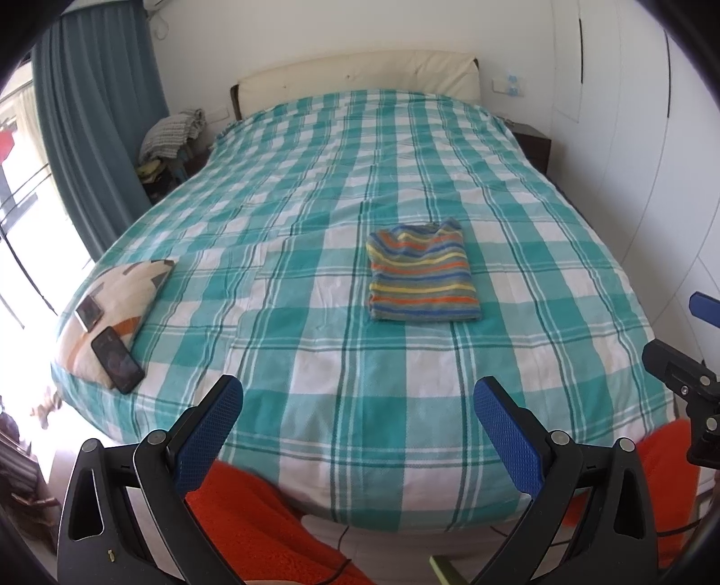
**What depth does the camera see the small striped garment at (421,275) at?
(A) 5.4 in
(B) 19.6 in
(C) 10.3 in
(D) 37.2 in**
(B) 19.6 in

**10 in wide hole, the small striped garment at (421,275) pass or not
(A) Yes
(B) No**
(A) Yes

